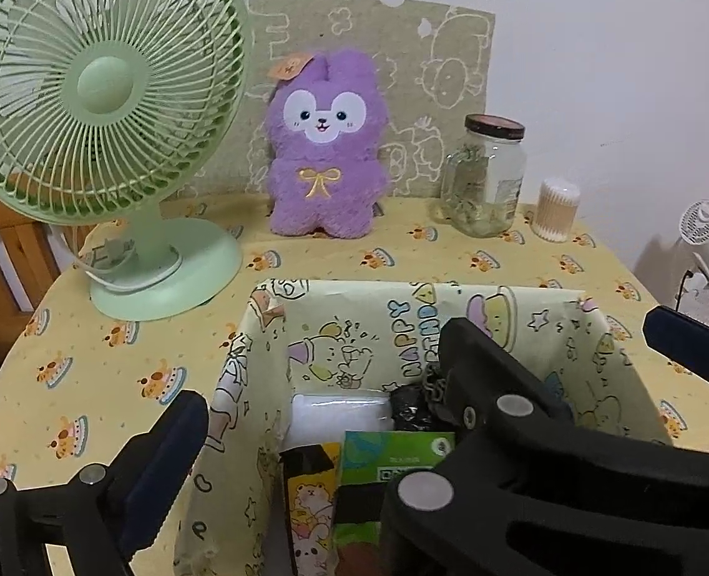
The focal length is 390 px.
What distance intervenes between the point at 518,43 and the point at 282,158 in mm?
363

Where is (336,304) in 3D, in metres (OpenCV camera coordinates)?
(-0.010, 0.009, 0.203)

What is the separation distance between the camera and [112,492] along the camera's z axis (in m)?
0.063

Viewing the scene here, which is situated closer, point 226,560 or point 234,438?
point 226,560

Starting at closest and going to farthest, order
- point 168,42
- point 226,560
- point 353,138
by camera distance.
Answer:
1. point 226,560
2. point 168,42
3. point 353,138

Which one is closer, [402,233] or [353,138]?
[353,138]

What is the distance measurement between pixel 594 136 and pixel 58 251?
3.000ft

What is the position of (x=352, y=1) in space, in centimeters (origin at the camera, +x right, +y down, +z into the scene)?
(-0.1, -35.2, 37.7)

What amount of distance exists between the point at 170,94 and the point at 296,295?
0.160 metres

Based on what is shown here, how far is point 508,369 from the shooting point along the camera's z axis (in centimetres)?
8.1

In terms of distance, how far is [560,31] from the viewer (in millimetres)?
401

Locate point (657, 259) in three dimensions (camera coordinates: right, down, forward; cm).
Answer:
(68.3, -6.4, 66.6)

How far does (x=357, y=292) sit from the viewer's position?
20.1cm

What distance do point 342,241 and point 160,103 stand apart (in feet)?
0.870

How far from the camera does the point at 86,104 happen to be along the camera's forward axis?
167mm

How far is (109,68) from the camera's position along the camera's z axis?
16.2 cm

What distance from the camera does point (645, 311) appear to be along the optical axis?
345mm

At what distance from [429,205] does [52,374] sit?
1.629ft

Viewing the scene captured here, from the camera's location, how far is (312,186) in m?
0.405

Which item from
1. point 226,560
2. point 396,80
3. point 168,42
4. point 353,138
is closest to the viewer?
point 226,560

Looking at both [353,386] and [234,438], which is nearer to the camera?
[234,438]

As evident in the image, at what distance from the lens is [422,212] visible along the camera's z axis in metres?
0.504

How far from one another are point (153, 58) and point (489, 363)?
24.6 centimetres
